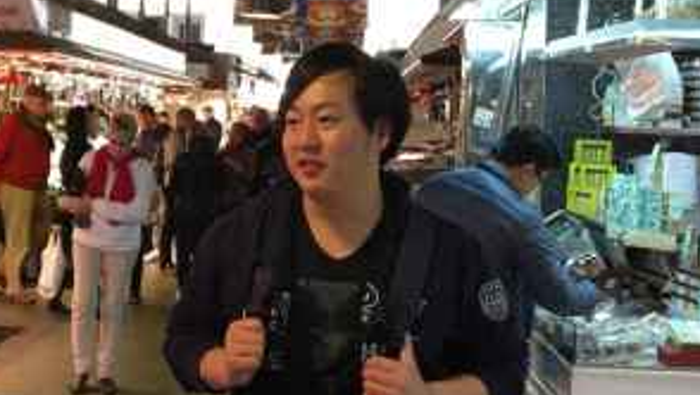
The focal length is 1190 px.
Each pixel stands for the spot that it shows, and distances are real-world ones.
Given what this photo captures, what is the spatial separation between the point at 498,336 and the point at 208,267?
0.56 meters

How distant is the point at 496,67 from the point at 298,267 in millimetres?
5372

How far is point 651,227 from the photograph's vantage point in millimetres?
5722

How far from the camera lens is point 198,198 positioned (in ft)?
32.9

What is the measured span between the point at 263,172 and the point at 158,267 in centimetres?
444

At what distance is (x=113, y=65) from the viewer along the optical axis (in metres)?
13.9

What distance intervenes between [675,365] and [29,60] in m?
8.86

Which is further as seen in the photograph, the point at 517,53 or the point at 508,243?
the point at 517,53

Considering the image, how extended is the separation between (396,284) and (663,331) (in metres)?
2.85

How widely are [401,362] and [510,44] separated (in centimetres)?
521

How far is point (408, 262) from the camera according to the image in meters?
2.15

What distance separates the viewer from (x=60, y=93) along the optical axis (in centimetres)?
1586

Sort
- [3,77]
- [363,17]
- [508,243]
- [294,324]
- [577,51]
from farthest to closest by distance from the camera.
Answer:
[363,17] → [3,77] → [577,51] → [508,243] → [294,324]

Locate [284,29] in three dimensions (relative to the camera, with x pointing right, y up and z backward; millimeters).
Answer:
(-944, 2428, -17074)

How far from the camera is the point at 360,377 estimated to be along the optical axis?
6.89 feet

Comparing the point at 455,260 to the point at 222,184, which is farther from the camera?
the point at 222,184

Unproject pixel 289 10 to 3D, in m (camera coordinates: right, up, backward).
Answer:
(-0.76, 2.34, -14.78)

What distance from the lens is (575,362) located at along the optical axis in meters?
4.64

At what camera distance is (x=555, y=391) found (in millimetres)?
4843

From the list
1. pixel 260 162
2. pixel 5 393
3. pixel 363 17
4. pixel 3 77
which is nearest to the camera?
pixel 5 393

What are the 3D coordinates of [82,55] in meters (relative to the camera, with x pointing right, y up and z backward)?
(-2.67, 1.41, -11.60)

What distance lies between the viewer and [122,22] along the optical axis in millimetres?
15005

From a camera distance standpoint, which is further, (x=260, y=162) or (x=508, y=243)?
(x=260, y=162)
